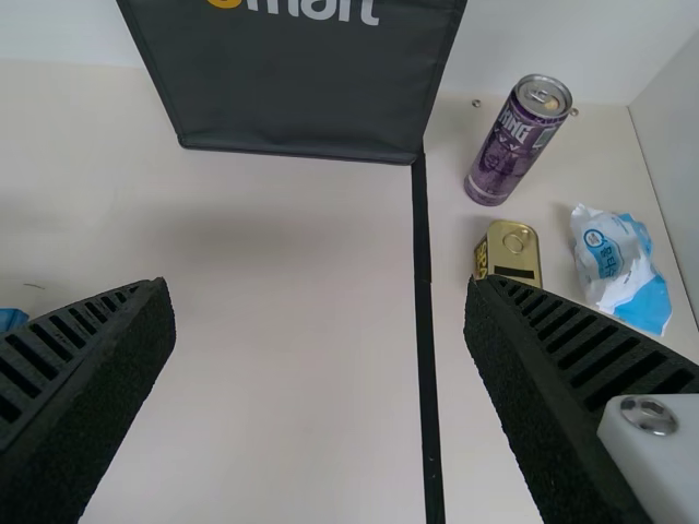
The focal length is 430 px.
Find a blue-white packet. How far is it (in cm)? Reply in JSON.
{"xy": [623, 283], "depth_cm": 42.1}
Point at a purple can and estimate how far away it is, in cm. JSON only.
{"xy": [537, 106], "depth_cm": 39.2}
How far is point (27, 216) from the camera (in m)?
0.471
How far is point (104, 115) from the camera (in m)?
0.539
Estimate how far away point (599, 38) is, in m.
0.530
